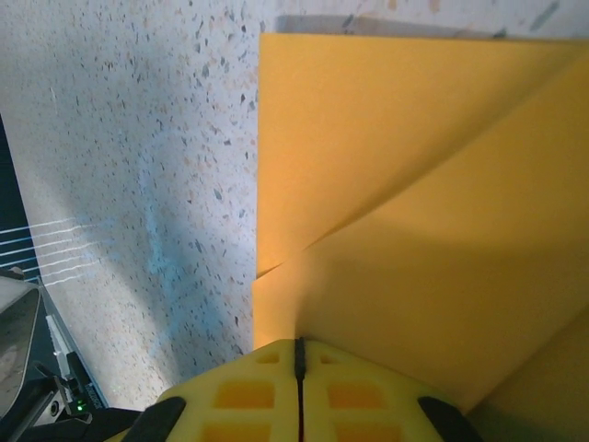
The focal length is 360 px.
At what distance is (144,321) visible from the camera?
20.0 cm

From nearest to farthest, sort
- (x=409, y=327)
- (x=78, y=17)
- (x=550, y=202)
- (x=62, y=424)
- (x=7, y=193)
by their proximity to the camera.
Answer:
1. (x=550, y=202)
2. (x=409, y=327)
3. (x=62, y=424)
4. (x=78, y=17)
5. (x=7, y=193)

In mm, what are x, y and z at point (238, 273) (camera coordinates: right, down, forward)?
(-18, 15, 112)

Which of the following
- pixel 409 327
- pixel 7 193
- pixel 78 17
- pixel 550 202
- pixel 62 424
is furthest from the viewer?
pixel 7 193

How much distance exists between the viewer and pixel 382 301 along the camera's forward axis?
0.237ft

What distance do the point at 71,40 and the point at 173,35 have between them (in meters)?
0.114

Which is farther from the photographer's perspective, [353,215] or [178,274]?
[178,274]

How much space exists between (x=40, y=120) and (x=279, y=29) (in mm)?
300

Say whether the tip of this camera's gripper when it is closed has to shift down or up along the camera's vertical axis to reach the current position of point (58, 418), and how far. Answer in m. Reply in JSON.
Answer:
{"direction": "down", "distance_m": 0.046}

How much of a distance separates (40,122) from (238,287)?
0.278 metres

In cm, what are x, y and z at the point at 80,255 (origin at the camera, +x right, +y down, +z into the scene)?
(-17.7, 2.5, 29.4)

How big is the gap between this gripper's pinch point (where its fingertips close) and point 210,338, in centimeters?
5.9

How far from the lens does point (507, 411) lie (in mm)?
59

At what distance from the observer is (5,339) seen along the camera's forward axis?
0.098 m

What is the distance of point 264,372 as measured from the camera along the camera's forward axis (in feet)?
0.237

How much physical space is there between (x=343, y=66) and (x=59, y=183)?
0.302m

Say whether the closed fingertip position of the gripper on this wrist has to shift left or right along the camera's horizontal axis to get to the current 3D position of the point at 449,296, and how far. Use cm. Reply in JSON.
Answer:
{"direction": "right", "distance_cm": 2.5}

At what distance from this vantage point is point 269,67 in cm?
8.0

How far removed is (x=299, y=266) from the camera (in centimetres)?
8.8

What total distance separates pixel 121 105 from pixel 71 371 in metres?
0.437

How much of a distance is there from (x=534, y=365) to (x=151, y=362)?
20.5 centimetres

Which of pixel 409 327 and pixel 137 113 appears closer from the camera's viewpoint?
pixel 409 327

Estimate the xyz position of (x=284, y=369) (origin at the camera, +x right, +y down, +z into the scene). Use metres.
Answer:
(-0.002, 0.029, 0.073)

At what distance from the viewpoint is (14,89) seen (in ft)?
1.151

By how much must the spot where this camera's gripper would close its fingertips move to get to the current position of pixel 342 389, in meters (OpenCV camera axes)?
(0.008, -0.003, -0.024)

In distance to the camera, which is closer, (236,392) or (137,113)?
(236,392)

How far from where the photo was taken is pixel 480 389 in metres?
0.061
